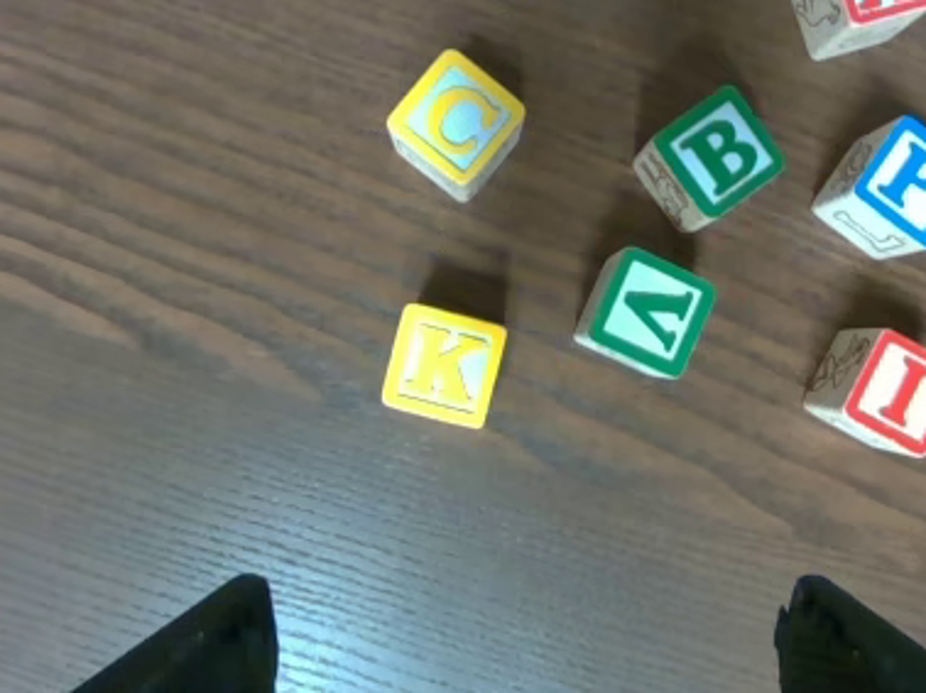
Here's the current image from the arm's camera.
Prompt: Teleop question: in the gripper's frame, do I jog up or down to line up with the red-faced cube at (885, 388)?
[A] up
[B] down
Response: B

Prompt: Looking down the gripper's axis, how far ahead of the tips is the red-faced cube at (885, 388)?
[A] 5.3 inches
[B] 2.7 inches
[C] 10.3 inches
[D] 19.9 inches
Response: A

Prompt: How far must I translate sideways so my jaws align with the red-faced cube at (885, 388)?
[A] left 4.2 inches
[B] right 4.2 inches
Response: B

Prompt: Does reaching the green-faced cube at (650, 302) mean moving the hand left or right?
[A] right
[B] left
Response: A

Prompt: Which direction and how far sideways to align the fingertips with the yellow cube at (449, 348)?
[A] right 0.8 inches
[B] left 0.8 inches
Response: B

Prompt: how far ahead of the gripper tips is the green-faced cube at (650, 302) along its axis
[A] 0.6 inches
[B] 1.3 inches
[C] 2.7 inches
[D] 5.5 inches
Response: D

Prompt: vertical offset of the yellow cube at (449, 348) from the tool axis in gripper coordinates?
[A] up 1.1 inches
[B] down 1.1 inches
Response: B

